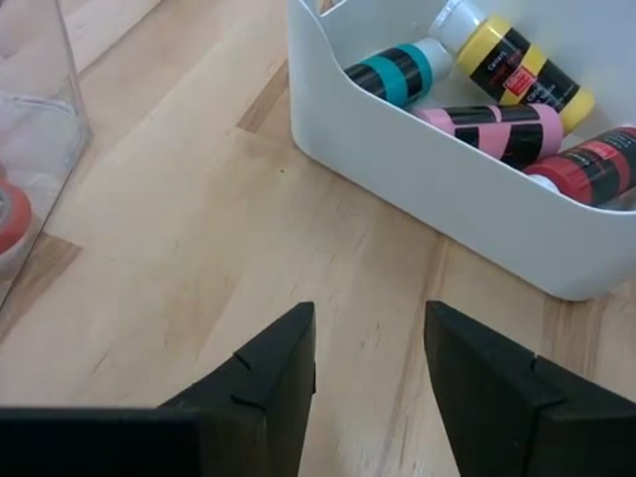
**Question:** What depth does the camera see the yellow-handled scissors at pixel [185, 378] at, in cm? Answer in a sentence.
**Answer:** I don't see any yellow-handled scissors in this image.

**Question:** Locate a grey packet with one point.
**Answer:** I can't spot any grey packet.

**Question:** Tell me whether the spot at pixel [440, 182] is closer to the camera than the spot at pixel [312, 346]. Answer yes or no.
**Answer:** No.

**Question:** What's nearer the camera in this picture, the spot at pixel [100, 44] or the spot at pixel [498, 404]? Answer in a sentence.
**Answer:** Looking at the spot at pixel [100, 44] and the spot at pixel [498, 404], what sits nearer the lens is the spot at pixel [498, 404].

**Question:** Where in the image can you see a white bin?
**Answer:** [463, 199]

